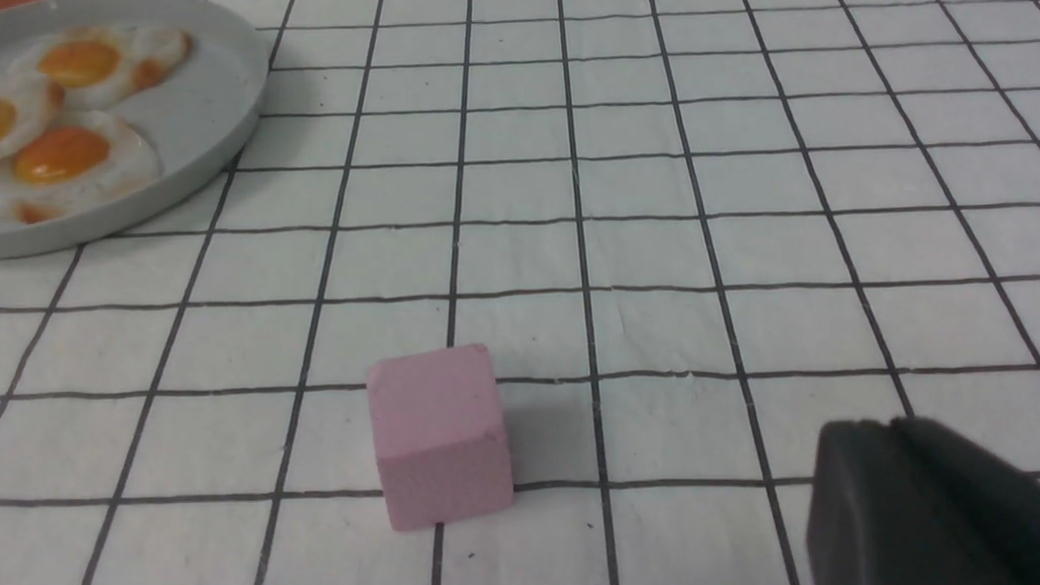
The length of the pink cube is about 4.8 centimetres.
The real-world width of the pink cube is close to 3.4 centimetres.
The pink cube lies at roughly 24.1 centimetres from the camera.
